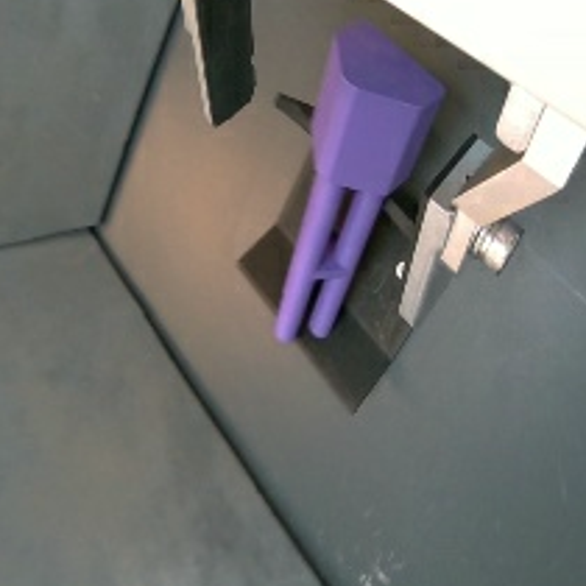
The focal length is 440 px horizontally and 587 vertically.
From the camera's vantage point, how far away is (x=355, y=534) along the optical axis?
34.6 centimetres

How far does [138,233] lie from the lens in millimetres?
433

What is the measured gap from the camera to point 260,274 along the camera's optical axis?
32.6cm

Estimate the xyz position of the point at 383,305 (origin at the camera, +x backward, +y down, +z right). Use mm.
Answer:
(-307, 6, 64)

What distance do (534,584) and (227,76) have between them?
29.9 centimetres

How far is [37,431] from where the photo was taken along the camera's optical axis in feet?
1.28

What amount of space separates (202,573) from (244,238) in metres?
0.21

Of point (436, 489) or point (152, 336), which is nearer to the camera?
point (436, 489)

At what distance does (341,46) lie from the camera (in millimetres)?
199

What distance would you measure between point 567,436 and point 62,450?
0.39 meters

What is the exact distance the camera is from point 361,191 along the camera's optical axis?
237 mm

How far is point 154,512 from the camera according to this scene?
37.0 centimetres

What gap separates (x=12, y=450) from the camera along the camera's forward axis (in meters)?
0.39

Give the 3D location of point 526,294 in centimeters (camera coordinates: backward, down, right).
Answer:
(-26.8, 0.1, 14.4)

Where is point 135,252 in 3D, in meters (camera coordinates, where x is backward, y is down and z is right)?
(-0.438, -0.031, -0.159)

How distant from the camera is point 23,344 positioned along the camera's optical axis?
0.42 m

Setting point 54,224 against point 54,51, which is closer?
point 54,51

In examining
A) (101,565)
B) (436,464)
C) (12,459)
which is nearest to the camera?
(436,464)

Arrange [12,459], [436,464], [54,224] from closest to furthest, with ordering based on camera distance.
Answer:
[436,464], [12,459], [54,224]

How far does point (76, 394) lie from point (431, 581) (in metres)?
0.32

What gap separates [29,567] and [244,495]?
0.581 feet

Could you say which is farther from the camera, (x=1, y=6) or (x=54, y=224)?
(x=54, y=224)

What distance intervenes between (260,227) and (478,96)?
0.18m
